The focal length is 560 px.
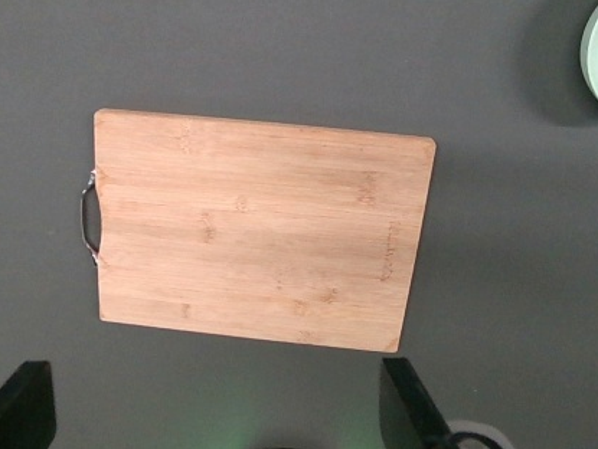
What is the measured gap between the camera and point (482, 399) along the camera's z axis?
66.2 cm

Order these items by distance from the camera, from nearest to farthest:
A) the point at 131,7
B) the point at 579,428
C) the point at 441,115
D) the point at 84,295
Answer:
the point at 131,7 → the point at 441,115 → the point at 84,295 → the point at 579,428

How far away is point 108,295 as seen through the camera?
606mm

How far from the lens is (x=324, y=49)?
51.4 centimetres

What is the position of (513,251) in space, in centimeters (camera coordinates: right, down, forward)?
(21.8, 2.6, 59.2)

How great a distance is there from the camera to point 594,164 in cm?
55.6

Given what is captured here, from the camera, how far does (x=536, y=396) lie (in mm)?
659

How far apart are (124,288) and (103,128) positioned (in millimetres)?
179

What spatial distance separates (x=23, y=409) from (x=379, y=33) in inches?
18.06

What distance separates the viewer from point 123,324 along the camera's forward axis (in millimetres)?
628

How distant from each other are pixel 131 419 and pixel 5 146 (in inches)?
14.10

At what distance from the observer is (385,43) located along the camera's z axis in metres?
0.512

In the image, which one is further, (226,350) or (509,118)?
(226,350)

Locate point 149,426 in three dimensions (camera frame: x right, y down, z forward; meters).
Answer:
(-0.183, 0.246, 0.684)

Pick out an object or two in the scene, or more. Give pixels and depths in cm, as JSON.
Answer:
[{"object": "wooden cutting board", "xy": [262, 229], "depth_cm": 57.2}]

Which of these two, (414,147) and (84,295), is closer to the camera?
(414,147)

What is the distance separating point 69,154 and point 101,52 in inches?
4.40

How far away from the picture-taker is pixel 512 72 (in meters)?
0.522
